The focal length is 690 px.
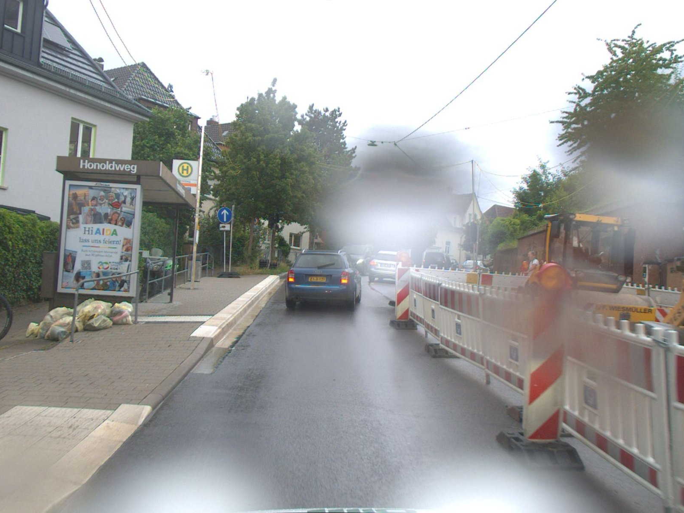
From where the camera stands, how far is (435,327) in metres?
11.6

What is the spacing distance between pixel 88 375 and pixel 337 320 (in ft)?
24.4

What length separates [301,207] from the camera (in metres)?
40.6

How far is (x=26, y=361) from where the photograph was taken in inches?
338

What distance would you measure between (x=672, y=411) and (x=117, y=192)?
32.8ft

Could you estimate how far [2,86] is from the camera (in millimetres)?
19405

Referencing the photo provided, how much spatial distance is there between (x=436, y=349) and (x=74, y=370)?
509cm

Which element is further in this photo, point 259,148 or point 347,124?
point 347,124

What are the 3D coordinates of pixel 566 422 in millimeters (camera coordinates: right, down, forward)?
(1714, 1212, 5328)

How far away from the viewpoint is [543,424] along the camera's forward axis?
17.6ft

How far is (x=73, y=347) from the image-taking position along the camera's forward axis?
9.88 metres

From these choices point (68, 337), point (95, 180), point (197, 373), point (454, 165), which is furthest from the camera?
point (454, 165)

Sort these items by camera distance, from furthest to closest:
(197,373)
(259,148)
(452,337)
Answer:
(259,148)
(452,337)
(197,373)

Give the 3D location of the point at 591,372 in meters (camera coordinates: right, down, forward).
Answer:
(1.89, 0.84, 5.29)

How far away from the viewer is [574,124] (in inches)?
1665

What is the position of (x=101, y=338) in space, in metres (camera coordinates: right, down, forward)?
(-3.71, 1.20, 10.58)

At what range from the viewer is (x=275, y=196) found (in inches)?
1259

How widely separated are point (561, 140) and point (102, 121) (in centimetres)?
3036

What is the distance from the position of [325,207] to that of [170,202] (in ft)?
113

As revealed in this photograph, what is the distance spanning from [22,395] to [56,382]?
0.61 metres

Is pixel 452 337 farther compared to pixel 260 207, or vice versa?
pixel 260 207

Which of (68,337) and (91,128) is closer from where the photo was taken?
(68,337)

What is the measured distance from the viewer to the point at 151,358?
901 centimetres
